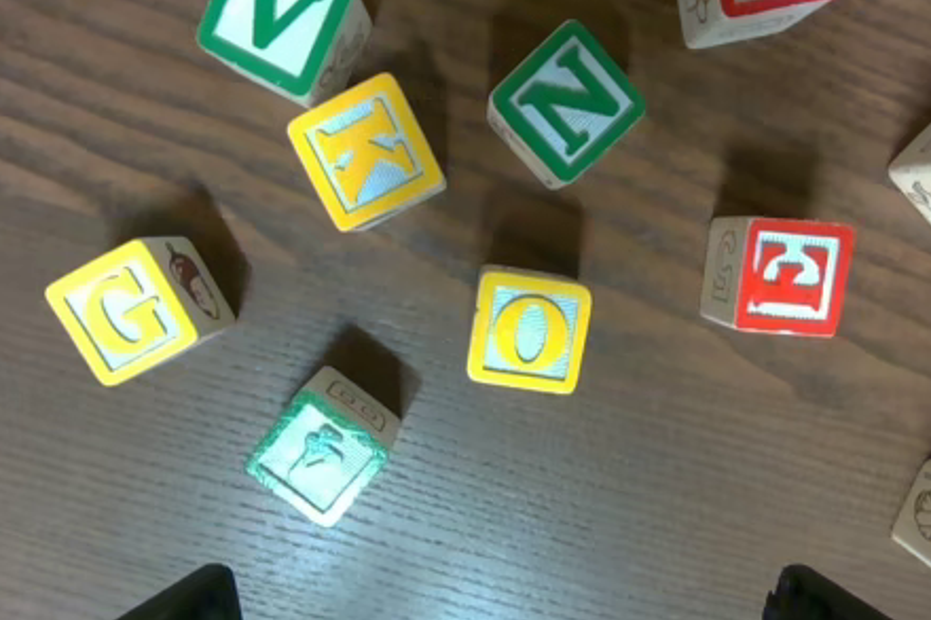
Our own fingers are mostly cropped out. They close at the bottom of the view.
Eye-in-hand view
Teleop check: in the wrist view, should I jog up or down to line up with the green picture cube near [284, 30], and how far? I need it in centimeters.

up 7.2

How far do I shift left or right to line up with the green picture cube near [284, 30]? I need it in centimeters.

left 5.1

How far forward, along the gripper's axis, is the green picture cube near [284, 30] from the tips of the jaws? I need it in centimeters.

11.4

